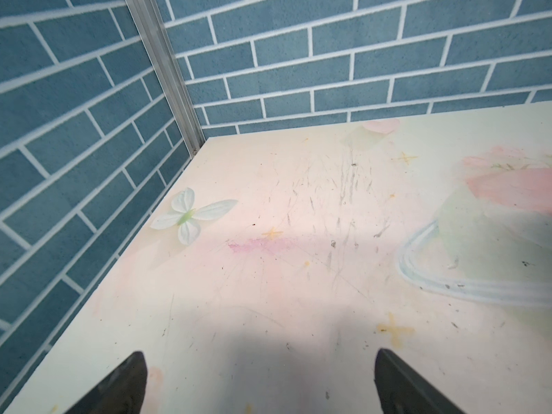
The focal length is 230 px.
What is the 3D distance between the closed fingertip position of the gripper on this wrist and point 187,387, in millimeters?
108

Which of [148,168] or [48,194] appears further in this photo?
[148,168]

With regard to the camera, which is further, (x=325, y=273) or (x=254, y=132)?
(x=254, y=132)

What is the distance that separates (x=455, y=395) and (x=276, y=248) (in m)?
0.161

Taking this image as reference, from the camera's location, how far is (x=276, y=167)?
352mm

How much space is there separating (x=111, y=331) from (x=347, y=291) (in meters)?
0.218

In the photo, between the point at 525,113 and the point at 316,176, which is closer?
the point at 316,176

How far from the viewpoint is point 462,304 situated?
0.174m

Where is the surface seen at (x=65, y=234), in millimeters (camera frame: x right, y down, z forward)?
(-262, 31, 268)

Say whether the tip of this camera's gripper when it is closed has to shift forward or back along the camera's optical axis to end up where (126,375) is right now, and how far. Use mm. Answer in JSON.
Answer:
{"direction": "back", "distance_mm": 19}

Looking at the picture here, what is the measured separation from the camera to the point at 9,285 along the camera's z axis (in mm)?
212

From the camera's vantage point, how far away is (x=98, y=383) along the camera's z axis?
0.165 metres

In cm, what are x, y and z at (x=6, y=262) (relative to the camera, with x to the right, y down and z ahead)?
(-27.5, 5.2, 21.2)

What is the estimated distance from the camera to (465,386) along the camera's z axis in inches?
5.49

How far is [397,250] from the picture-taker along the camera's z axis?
216 millimetres

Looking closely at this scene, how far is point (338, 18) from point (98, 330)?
0.470 meters

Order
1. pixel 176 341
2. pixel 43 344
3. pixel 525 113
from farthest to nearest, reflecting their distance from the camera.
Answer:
pixel 525 113 > pixel 43 344 > pixel 176 341

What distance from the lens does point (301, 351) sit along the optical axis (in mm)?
165

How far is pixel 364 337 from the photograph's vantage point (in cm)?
16.6

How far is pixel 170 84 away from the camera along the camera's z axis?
0.437 m

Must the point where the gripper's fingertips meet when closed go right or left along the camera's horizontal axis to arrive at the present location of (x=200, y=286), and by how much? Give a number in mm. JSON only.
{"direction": "left", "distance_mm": 67}

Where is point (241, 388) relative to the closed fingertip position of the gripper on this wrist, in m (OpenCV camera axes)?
(-0.016, 0.060, 0.062)

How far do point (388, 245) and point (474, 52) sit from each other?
31.8 centimetres

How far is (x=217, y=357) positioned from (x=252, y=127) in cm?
41.2

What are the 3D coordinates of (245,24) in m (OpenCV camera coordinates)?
(-0.050, -0.265, 0.384)

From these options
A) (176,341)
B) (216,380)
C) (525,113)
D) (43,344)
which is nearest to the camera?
(216,380)

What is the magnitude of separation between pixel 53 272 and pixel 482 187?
0.484m
